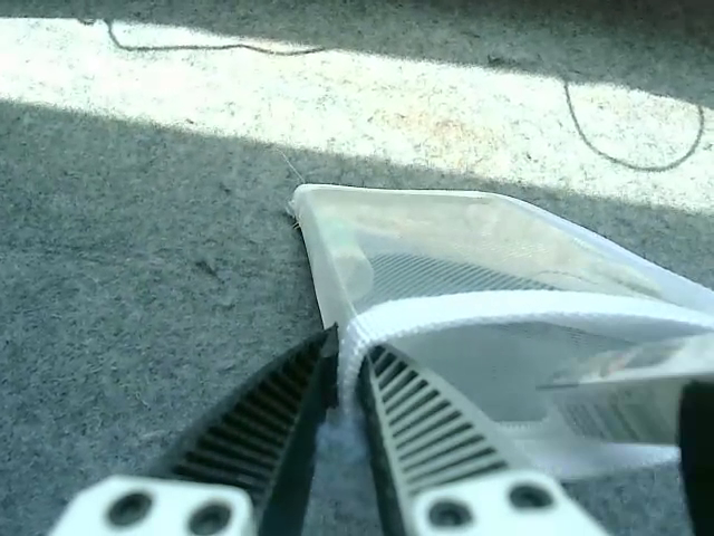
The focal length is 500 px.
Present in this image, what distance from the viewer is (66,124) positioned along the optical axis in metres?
0.317

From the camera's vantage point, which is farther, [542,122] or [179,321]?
[542,122]

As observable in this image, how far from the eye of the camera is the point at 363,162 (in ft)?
1.063

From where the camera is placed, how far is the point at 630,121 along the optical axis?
347 mm

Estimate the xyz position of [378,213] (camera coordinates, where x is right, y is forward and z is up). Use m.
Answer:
(0.013, 0.293, 0.031)

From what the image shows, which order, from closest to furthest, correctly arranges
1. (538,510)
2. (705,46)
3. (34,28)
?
(538,510) → (34,28) → (705,46)

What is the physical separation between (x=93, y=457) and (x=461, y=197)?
256 mm

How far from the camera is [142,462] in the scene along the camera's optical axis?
0.267m

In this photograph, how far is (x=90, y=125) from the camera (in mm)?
318

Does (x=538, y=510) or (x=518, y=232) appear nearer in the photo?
(x=538, y=510)

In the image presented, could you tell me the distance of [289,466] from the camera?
0.298 feet

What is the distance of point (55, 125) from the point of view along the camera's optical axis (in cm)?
31.6

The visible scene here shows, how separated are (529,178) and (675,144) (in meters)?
0.109

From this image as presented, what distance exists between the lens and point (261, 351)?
28.7 cm

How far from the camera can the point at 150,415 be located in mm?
274

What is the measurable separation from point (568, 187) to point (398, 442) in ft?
0.935

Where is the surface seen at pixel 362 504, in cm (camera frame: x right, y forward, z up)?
(0.3, 27.0, -12.6)

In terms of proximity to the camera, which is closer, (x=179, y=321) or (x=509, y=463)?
(x=509, y=463)

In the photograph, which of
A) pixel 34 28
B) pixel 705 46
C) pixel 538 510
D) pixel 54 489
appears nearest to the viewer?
pixel 538 510

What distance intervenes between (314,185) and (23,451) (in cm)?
21.5

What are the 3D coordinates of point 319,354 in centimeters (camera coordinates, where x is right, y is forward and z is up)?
(-0.9, 12.3, -2.1)

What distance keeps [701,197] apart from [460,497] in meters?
0.346

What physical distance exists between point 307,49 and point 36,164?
0.186m
